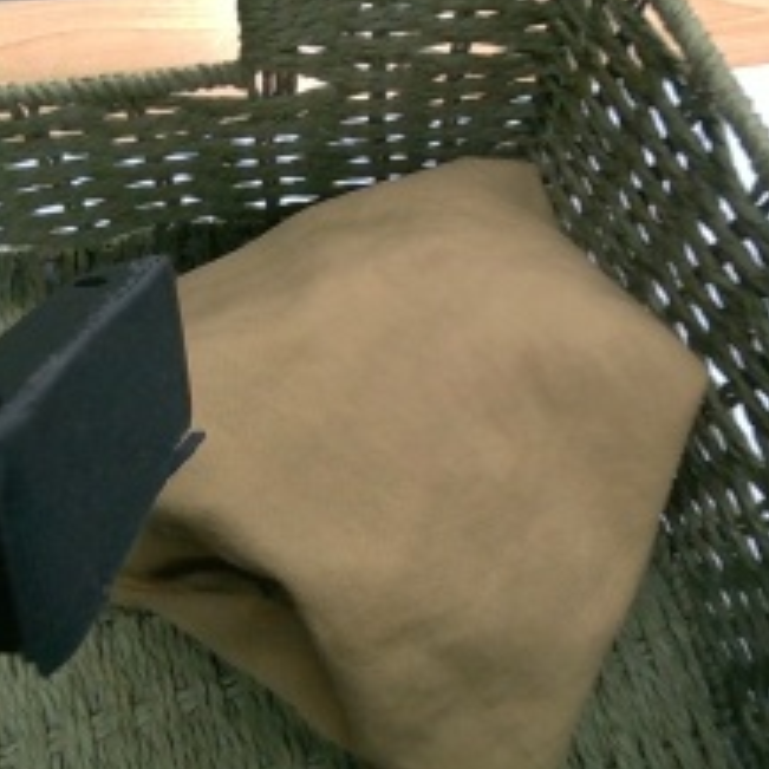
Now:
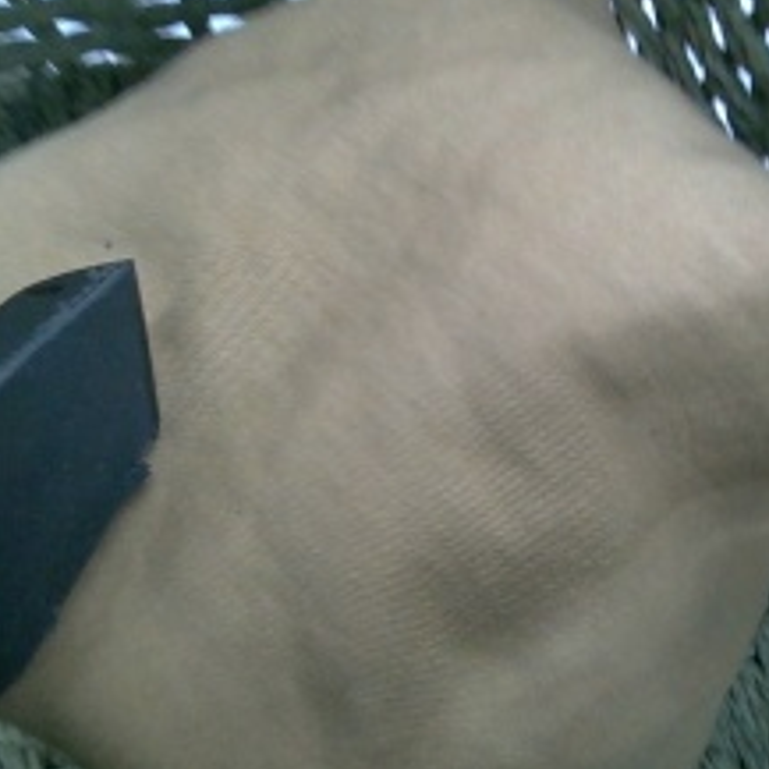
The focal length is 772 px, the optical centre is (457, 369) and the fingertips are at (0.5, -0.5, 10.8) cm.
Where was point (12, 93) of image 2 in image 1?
[143, 239]
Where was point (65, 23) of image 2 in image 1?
[187, 198]
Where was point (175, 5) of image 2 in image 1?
[260, 188]
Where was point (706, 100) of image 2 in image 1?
[610, 264]
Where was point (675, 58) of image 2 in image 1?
[590, 234]
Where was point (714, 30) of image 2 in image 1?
[610, 219]
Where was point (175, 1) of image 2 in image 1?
[260, 186]
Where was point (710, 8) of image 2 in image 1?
[607, 206]
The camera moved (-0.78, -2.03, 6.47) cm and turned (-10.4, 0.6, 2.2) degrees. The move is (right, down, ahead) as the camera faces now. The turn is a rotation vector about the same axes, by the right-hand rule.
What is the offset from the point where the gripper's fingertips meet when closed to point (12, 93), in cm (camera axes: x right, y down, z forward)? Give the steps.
Same point in image 1: (143, 239)
Lens distortion: small
With the camera's turn undone = (143, 239) rotated by (10.4, -0.6, -2.2) degrees = (110, 101)
Parallax in x = 110 − 12 = 98 px
Pixels from centre = 110 − 457 = -347 px
Depth = (focal length × move right − pixels from centre × move ahead) ÷ parallax = (772 × (-0.78) − (-347) × 6.47) ÷ 98 = (-602.16 − (-2245.09)) ÷ 98 = 1642.93 ÷ 98 = 16.8 cm
Right of the camera = (x − centre x) × depth ÷ focal length = (12 − 457) × 16.8 ÷ 772 = -9.7 cm
Down from the camera = (y − centre y) × depth ÷ focal length = (93 − 369) × 16.8 ÷ 772 = -6.0 cm
From the fingertips = (right, down, depth) − fingertips = (-9.7, -6.0, 16.8) − (0.5, -0.5, 10.8) = (-10.2, -5.5, 6.0) cm
If I closed now, would that point be between the fingertips? no
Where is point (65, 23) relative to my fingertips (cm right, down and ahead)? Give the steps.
Same point in image 1: (187, 198)
Lens distortion: small
With the camera's turn undone = (187, 198) rotated by (10.4, -0.6, -2.2) degrees = (152, 54)
Parallax in x = 152 − 65 = 87 px
Pixels from centre = 152 − 457 = -305 px
Depth = (focal length × move right − pixels from centre × move ahead) ÷ parallax = (772 × (-0.78) − (-305) × 6.47) ÷ 87 = (-602.16 − (-1973.35)) ÷ 87 = 1371.19 ÷ 87 = 15.8 cm
Right of the camera = (x − centre x) × depth ÷ focal length = (65 − 457) × 15.8 ÷ 772 = -8.0 cm
Down from the camera = (y − centre y) × depth ÷ focal length = (23 − 369) × 15.8 ÷ 772 = -7.1 cm
From the fingertips = (right, down, depth) − fingertips = (-8.0, -7.1, 15.8) − (0.5, -0.5, 10.8) = (-8.5, -6.6, 5.0) cm
If I closed now, would that point be between the fingertips? no
